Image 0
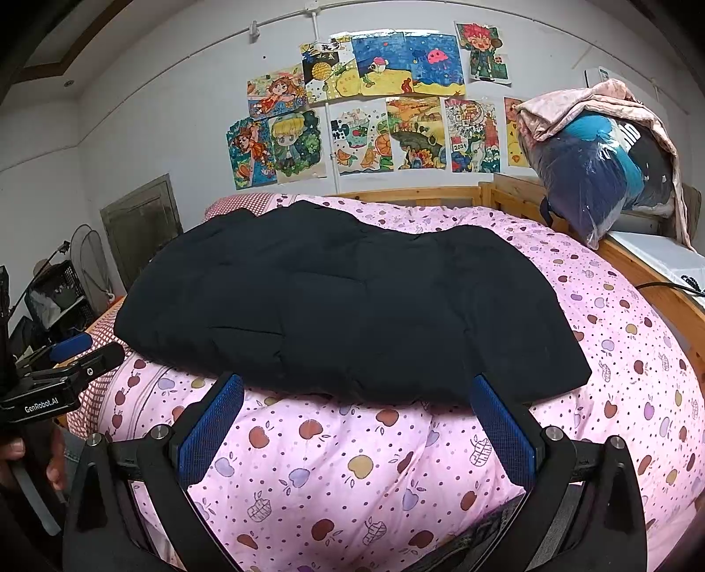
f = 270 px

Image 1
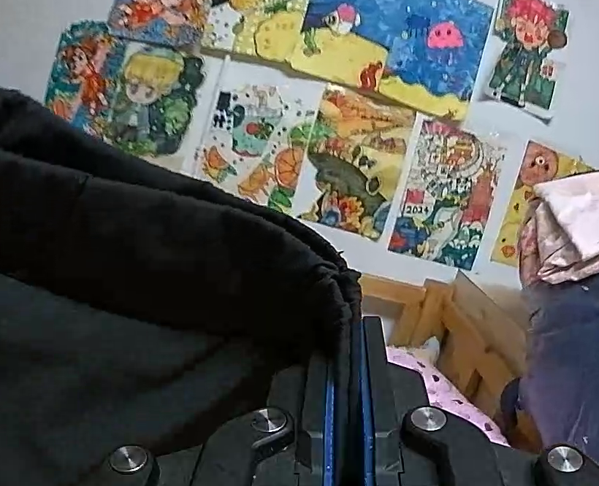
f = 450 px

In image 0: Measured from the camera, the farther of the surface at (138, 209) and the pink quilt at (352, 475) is the surface at (138, 209).
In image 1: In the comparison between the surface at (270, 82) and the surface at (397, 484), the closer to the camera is the surface at (397, 484).
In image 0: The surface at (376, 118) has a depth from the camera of 105 centimeters.
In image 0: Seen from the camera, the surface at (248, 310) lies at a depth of 21 centimeters.
